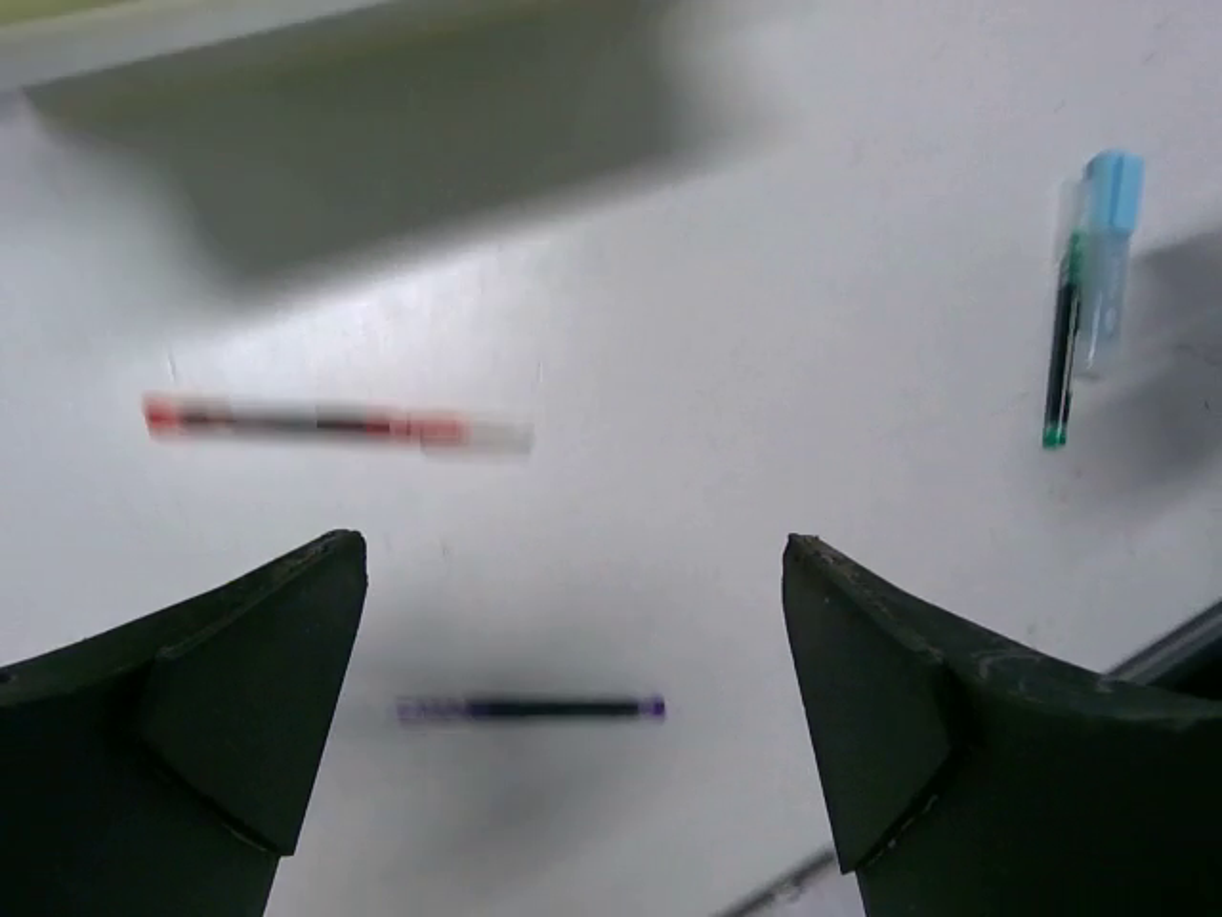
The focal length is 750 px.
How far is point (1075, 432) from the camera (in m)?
0.39
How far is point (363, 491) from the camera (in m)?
0.29
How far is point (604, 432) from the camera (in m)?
0.32
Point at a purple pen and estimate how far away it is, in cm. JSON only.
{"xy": [413, 707], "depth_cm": 29.7}
